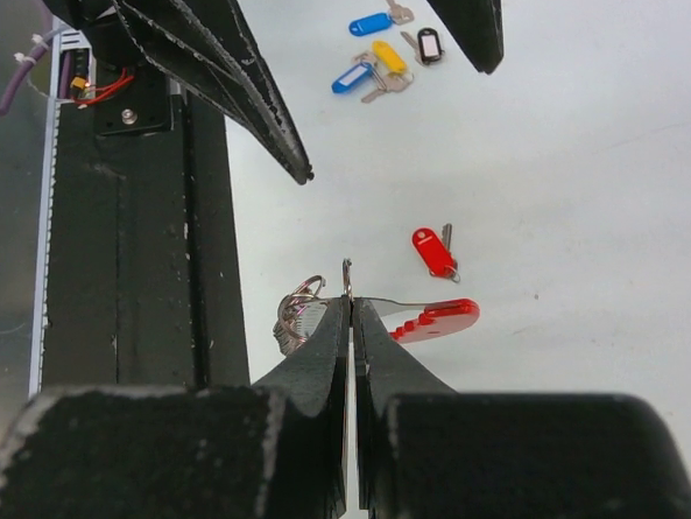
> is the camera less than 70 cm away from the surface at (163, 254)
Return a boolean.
True
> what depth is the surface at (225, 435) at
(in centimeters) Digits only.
3.3
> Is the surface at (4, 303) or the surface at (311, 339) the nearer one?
surface at (311, 339)
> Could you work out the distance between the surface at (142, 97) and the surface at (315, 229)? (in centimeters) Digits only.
22.1
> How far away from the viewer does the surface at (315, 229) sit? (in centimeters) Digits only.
40.7
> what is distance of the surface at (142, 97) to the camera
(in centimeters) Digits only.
44.8
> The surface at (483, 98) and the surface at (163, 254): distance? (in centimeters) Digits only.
34.1
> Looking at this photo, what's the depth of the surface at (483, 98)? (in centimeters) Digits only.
45.6
